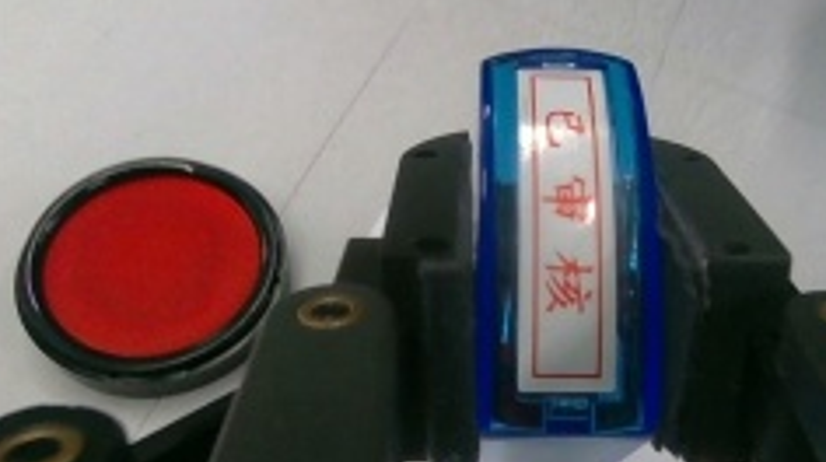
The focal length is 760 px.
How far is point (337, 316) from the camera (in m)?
0.079
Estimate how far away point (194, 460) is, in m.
0.075
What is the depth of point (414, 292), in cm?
8.2
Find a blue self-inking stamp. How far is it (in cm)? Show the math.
Pixel: (565, 187)
Endpoints: (477, 260), (659, 260)
Size in pixels = 659 - 477 = 182 px
True size: about 2.0 cm
Depth = focal length * true size / size in pixels = 760 * 2.0 / 182 = 8.4 cm
